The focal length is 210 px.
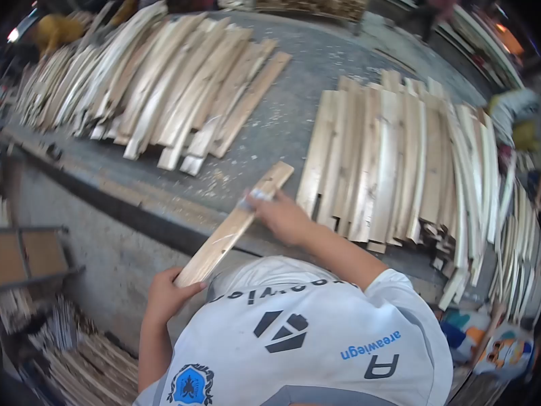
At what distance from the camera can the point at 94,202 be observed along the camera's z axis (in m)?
1.27

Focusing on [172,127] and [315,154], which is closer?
[172,127]

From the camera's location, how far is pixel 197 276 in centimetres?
37.4

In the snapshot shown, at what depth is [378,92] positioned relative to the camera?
505 millimetres

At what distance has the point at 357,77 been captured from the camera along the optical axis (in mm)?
631

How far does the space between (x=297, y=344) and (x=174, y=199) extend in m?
0.52

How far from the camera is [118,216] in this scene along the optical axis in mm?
1295

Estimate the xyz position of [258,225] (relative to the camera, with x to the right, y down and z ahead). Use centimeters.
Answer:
(-3.3, 6.3, 56.8)

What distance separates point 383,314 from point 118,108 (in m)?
0.73

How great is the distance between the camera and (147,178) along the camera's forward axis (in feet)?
1.83

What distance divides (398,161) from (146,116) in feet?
2.23

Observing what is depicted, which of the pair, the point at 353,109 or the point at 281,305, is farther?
the point at 353,109

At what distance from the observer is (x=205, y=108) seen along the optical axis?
1.693 ft

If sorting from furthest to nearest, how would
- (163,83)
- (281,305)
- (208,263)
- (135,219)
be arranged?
(135,219) → (163,83) → (208,263) → (281,305)

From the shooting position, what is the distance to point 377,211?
47.3cm

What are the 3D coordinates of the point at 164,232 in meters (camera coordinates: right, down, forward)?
(-0.700, 0.190, 1.244)

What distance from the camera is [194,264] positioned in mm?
389

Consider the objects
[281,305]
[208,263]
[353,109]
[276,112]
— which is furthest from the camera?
[276,112]

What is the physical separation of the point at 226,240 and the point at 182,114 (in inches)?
13.85

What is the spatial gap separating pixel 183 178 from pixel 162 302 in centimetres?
36.9

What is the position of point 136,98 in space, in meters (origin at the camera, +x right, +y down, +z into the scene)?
(-0.351, -0.287, 0.418)

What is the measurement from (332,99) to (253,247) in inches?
20.36

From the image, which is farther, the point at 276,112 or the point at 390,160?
the point at 276,112
